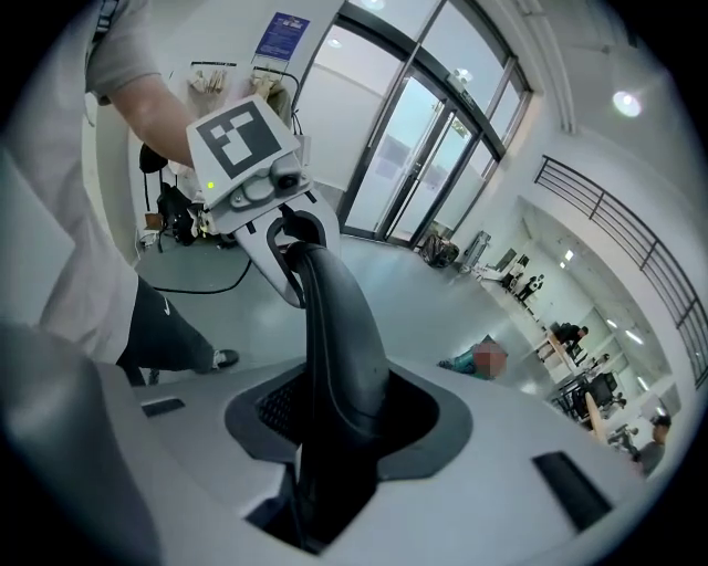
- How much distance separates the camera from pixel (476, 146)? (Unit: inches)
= 78.3
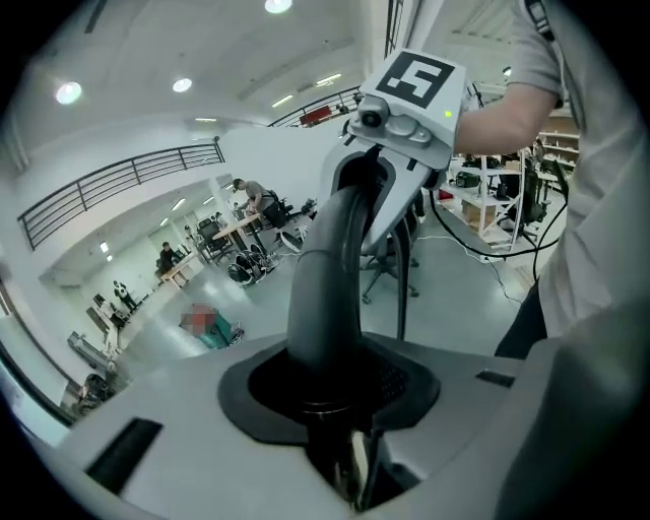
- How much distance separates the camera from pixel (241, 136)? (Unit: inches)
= 154.5
